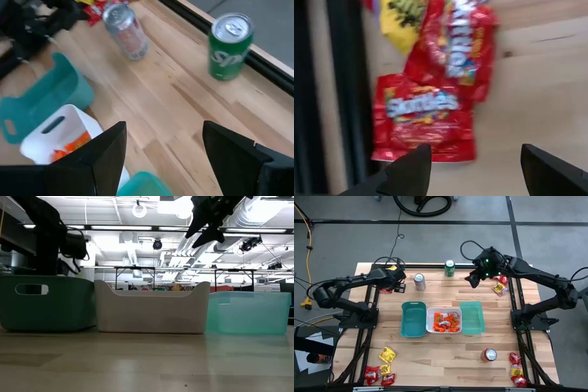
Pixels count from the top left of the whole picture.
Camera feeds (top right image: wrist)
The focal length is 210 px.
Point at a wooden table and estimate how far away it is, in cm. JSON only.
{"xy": [574, 84], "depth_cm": 14.5}
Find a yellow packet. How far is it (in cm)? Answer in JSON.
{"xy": [403, 18], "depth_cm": 14.6}
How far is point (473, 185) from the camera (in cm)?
16.1
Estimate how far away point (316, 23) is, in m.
0.18
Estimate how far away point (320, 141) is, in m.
0.18
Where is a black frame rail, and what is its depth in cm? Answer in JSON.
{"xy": [348, 90], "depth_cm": 16.7}
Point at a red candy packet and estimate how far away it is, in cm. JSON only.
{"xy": [423, 123], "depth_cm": 15.2}
